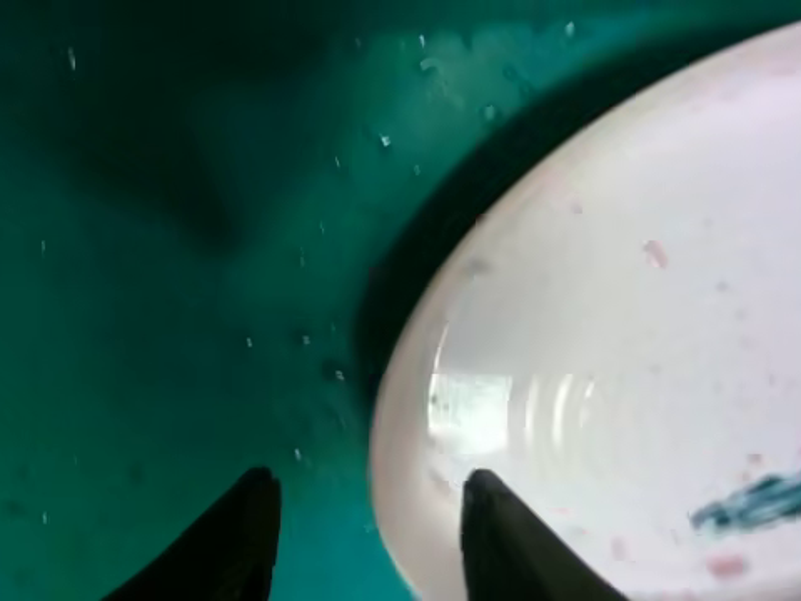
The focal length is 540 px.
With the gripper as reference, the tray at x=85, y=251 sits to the left.
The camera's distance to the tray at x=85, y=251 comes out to 11.9 cm.
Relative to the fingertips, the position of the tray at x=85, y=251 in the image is higher.
